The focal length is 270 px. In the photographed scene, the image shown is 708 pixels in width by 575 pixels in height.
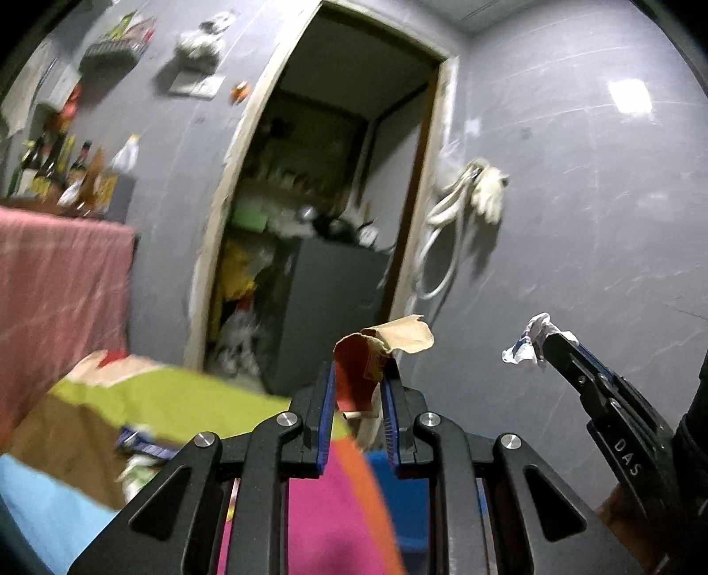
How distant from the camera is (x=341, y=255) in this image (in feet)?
4.150

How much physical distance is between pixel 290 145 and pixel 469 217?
162.1 cm

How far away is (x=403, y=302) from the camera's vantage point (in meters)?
1.016

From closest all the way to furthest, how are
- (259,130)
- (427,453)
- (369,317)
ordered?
(427,453) < (369,317) < (259,130)

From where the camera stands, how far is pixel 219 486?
0.055m

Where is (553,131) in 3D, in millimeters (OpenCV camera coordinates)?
(641, -542, 574)

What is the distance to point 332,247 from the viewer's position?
1.231 m

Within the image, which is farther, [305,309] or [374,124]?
[374,124]

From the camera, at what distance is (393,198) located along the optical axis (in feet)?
5.042

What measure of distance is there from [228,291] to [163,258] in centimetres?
98.8

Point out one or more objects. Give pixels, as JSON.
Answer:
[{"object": "round blue plastic tub", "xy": [398, 482]}]

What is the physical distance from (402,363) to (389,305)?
0.236m

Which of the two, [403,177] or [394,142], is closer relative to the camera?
[403,177]

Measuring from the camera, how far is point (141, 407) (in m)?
0.271

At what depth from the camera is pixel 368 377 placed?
11.2 centimetres

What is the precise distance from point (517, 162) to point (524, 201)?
6.31 inches

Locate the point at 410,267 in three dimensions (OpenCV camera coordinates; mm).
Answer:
(206, -116, 1001)

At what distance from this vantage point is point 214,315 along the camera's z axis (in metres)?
1.540
